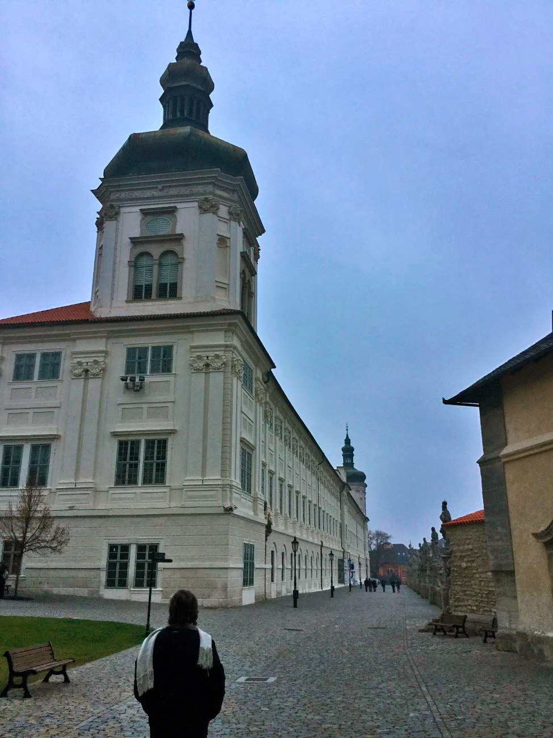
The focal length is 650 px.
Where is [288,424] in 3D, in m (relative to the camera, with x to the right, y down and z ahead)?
(0.85, 4.03, 47.56)

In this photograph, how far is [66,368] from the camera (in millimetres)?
31828

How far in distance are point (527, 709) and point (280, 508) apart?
34.0 metres

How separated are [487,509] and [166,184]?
25009 millimetres

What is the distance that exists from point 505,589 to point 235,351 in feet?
60.4

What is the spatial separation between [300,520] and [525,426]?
36.7 meters

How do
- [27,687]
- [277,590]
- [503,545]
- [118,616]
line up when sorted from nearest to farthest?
[27,687] < [503,545] < [118,616] < [277,590]

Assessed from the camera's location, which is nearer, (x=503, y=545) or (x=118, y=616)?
(x=503, y=545)

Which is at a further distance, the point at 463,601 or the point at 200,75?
the point at 200,75

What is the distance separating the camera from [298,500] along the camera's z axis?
50.4 meters

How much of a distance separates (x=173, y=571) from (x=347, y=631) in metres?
10.00

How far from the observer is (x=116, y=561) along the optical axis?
28.3 metres

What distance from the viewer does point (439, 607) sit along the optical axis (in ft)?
106

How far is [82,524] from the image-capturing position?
28938mm

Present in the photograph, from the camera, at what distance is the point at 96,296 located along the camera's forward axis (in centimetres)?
3403

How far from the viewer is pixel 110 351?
3164cm

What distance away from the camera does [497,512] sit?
15656 mm

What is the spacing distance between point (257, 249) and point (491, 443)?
1043 inches

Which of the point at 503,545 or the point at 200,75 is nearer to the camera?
the point at 503,545

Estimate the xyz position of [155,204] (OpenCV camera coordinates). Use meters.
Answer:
(-6.36, -8.65, 34.22)

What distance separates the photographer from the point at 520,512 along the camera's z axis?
14.8 metres

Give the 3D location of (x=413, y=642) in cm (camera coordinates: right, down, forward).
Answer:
(359, 718, 1708)

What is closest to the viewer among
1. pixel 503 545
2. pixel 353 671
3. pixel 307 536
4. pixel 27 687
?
pixel 27 687
